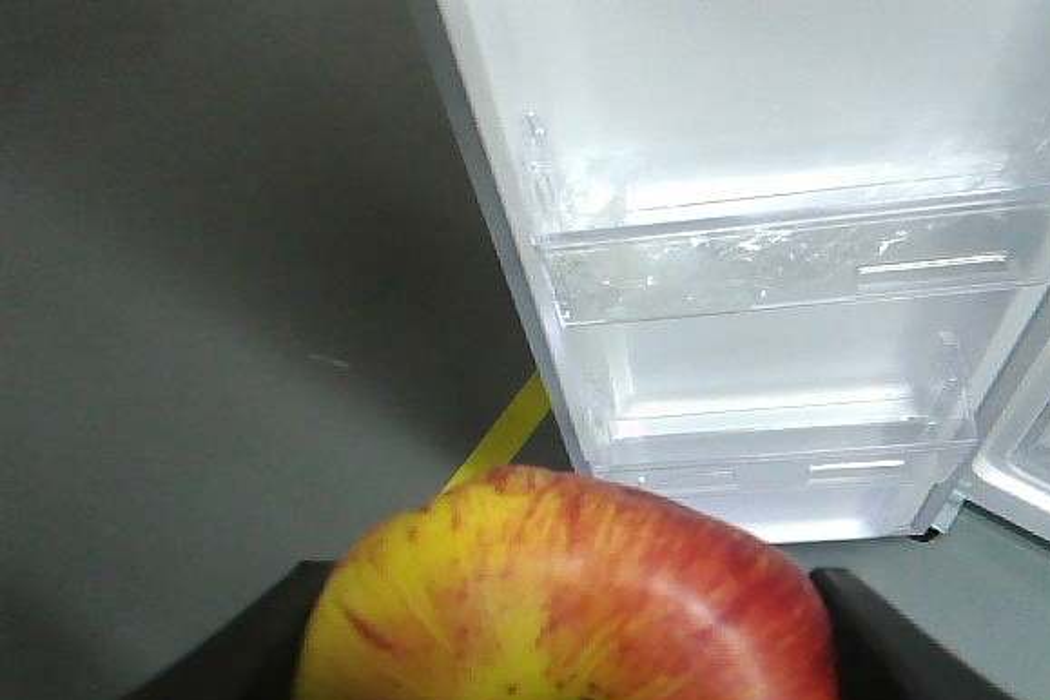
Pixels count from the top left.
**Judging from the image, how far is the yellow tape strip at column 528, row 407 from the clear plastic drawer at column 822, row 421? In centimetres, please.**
roughly 61.3 cm

